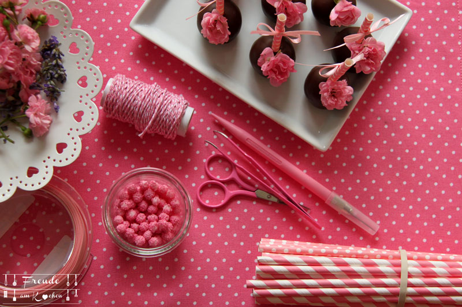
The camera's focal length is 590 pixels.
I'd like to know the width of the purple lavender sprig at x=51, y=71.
1.6 cm
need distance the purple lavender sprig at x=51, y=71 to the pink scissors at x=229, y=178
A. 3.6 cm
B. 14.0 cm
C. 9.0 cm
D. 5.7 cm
B.
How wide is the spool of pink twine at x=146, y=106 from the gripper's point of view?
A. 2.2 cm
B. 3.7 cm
B.
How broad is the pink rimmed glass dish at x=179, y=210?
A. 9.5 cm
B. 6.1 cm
B.
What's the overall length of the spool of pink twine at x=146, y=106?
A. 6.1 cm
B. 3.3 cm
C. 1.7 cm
A.
